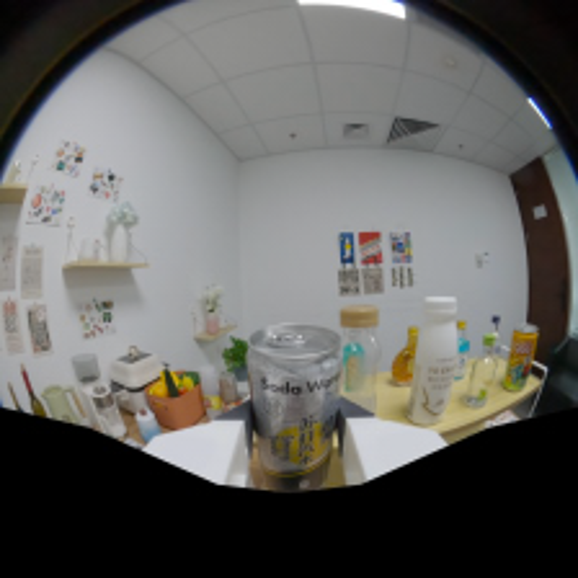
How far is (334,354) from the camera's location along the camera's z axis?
0.10 m

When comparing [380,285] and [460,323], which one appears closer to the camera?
[460,323]

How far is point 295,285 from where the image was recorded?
2064 millimetres

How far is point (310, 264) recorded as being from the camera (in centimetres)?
202.8

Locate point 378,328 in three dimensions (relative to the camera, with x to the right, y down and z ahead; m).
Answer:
(0.814, 0.353, 1.939)

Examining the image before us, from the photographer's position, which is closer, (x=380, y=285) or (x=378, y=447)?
(x=378, y=447)

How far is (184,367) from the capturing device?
1208 millimetres

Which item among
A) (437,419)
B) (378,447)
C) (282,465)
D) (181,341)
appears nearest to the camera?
(378,447)

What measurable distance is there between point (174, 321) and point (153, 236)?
49.1cm

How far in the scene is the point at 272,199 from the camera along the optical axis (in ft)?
6.78

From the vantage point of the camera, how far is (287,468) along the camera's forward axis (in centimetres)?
9.9

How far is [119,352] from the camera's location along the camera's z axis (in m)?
0.74

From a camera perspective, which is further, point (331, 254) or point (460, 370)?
point (331, 254)

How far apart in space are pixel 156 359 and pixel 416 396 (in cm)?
87.8

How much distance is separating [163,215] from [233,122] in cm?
105.0

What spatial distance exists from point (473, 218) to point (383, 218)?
110.8 centimetres

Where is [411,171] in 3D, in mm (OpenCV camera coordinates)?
(1230, -1198, 1784)

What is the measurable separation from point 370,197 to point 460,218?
3.340 ft

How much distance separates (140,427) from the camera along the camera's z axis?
485mm

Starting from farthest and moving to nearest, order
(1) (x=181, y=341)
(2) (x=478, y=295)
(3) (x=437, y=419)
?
(2) (x=478, y=295)
(1) (x=181, y=341)
(3) (x=437, y=419)

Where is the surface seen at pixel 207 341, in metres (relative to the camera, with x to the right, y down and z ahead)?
(-0.581, 0.367, 1.511)

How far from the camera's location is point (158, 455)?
5.5 centimetres

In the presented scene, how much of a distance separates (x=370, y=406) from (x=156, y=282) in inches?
45.17
